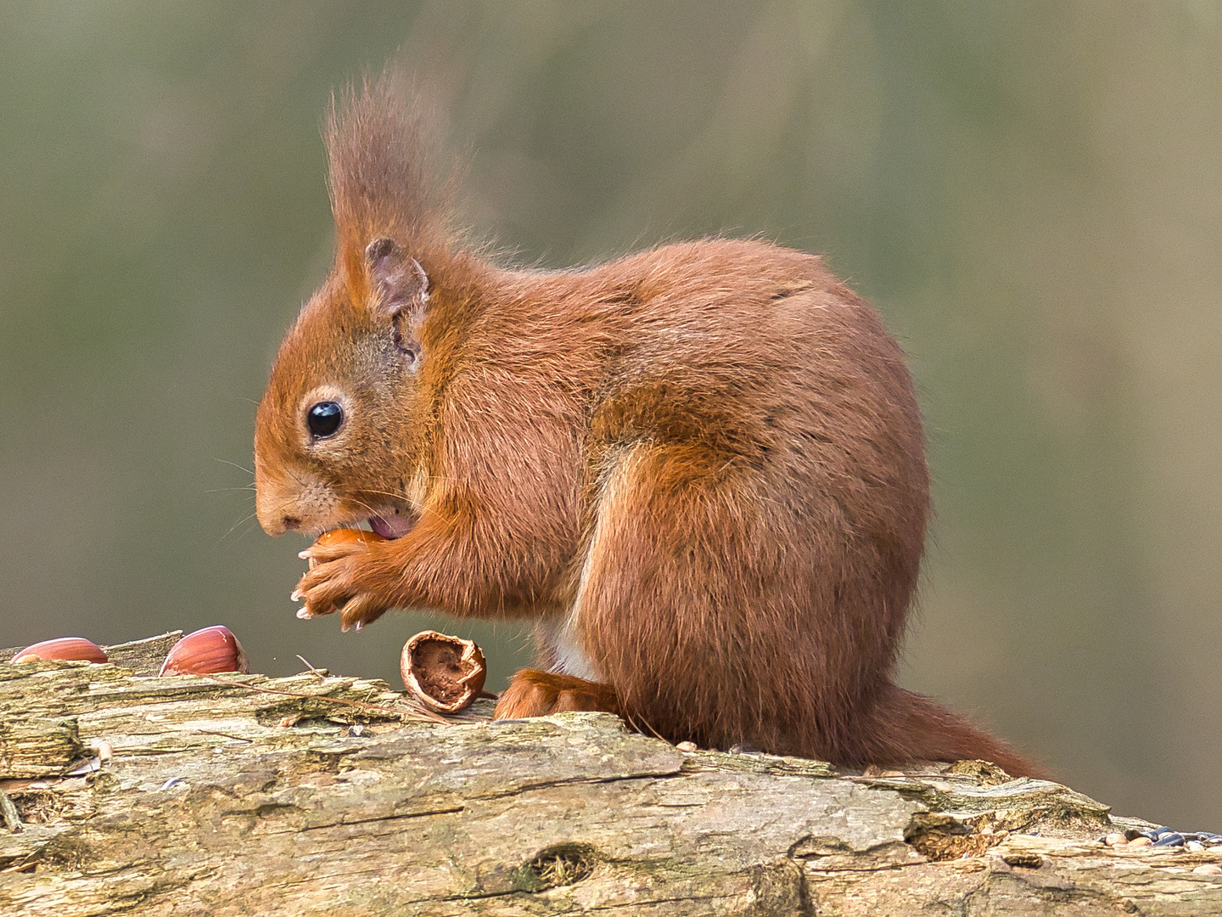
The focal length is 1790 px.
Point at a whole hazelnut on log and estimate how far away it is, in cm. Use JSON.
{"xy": [63, 650], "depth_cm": 40.0}
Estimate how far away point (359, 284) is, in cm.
41.8
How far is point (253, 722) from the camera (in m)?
0.35
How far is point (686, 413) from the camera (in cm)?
37.6
